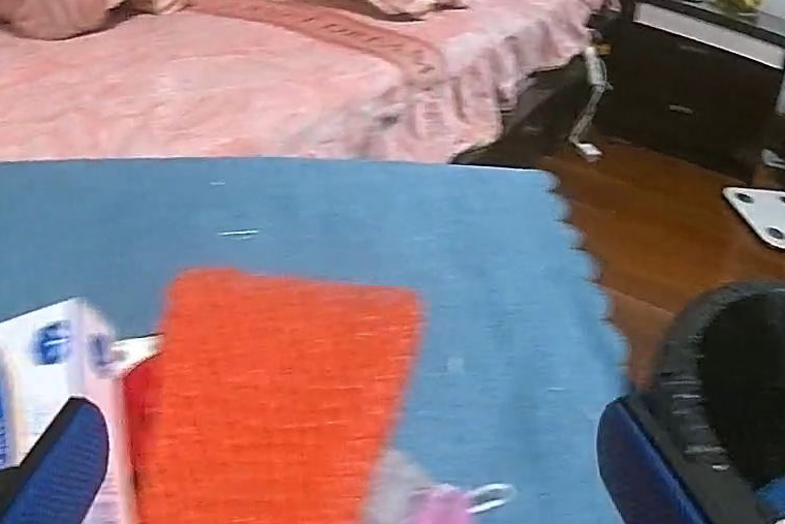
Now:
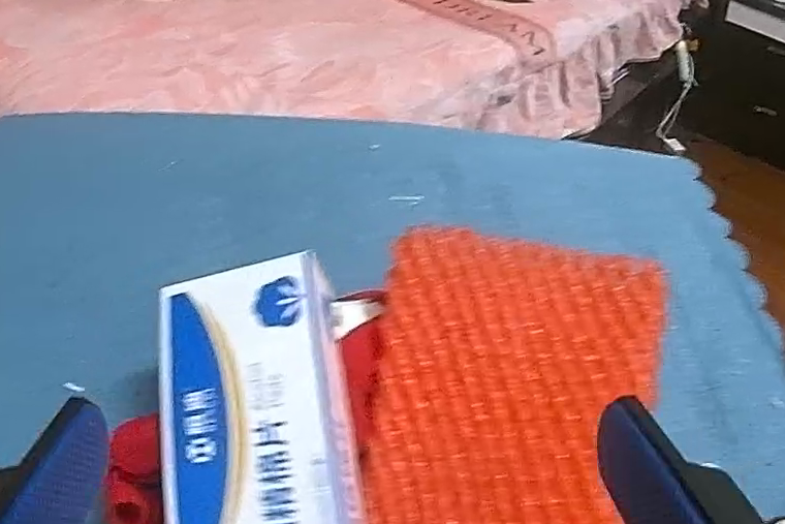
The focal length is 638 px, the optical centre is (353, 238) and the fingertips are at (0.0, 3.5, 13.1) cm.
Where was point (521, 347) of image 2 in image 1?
[274, 378]
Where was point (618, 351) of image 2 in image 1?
[361, 380]
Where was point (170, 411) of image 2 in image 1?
out of view
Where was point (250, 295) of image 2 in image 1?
[29, 337]
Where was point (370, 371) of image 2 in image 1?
[145, 401]
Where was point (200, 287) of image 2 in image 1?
out of view
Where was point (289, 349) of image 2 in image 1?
[57, 384]
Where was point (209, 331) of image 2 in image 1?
out of view
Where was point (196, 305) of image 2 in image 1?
out of view
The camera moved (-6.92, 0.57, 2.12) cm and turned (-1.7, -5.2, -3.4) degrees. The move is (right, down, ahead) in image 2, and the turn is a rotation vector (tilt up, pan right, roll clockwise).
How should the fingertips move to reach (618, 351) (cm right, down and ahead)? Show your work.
Match in image 1: (361, 380)
Lens distortion: too large to triangulate
Depth ≈ 20.1 cm
Right of the camera ≈ 9.0 cm
Down from the camera ≈ 3.9 cm
From the fingertips = (right, down, depth) - fingertips = (9.0, 3.9, 20.1) - (0.0, 3.5, 13.1) = (9.0, 0.4, 7.0) cm
If I closed now, would that point be between the fingertips? no
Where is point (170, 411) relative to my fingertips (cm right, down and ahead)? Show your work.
Match in image 1: out of view, so can't triangulate
Depth ≈ 19.2 cm
Right of the camera ≈ -5.8 cm
Down from the camera ≈ 5.5 cm
From the fingertips = (right, down, depth) - fingertips = (-5.8, 5.5, 19.2) - (0.0, 3.5, 13.1) = (-5.8, 2.0, 6.1) cm
If I closed now, would that point be between the fingertips? no
